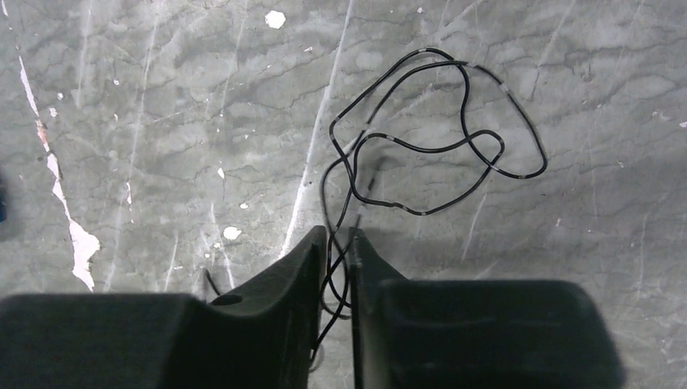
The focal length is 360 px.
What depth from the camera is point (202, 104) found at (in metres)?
0.151

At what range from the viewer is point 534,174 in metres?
0.141

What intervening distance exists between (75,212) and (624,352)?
0.269m

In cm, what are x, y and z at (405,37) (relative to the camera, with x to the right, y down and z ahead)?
(2.4, -6.0, 13.3)

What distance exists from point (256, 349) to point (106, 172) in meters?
0.156

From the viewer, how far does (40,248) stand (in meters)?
0.185

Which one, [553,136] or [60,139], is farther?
[60,139]

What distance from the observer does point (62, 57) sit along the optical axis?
15.4 centimetres

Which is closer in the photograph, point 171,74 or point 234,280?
point 171,74

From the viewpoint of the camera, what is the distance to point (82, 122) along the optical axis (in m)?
0.161

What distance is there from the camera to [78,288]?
0.620ft

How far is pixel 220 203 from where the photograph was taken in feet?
0.537

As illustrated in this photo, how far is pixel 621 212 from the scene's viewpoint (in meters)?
0.141

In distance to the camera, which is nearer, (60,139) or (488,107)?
(488,107)

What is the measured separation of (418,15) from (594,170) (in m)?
0.092

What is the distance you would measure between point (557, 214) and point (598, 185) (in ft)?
0.062

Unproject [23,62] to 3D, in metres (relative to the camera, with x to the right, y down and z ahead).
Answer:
(-0.140, -0.058, 0.157)

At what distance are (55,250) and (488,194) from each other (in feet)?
0.703

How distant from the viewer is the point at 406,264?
6.30 inches

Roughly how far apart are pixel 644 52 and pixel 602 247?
0.077 meters

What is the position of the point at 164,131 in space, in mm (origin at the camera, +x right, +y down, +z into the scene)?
(-79, -28, 157)
